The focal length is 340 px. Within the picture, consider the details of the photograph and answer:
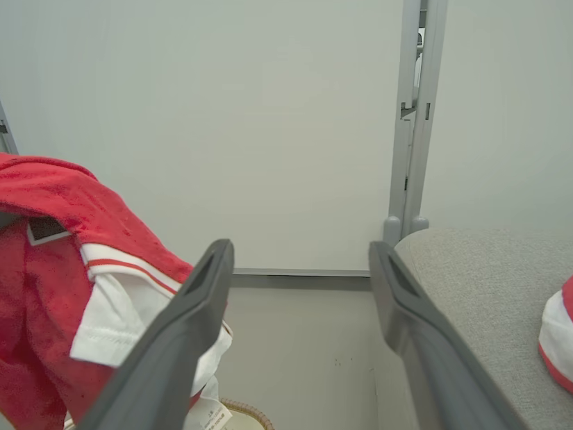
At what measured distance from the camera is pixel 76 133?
85.1 centimetres

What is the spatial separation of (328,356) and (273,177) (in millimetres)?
435

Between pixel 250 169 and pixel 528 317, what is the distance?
0.640 metres

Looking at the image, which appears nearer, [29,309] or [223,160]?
[29,309]

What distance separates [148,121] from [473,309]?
0.773 meters

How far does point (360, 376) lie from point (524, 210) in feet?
1.773

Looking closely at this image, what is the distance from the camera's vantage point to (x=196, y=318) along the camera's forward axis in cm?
8.3

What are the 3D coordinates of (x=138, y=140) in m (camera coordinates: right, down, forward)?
(-0.364, -0.183, 0.840)

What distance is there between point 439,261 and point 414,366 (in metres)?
0.420

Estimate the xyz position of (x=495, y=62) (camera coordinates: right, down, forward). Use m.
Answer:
(0.420, -0.307, 0.676)

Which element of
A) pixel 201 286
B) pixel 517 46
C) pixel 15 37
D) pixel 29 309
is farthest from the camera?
pixel 15 37

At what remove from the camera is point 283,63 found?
0.732 metres

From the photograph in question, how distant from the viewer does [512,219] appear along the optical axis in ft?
2.616

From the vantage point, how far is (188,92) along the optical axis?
0.780 meters

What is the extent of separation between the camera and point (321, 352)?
76.1 cm

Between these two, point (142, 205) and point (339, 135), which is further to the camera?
point (142, 205)

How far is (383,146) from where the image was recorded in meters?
0.774

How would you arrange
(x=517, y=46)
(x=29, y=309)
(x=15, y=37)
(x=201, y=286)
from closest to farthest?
1. (x=201, y=286)
2. (x=29, y=309)
3. (x=517, y=46)
4. (x=15, y=37)

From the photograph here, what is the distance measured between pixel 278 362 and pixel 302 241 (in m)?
0.303

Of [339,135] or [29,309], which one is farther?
[339,135]

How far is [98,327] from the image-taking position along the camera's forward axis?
0.660 ft

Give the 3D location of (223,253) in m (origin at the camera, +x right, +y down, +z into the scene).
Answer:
(-0.019, 0.012, 0.102)

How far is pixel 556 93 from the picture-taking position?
26.85 inches
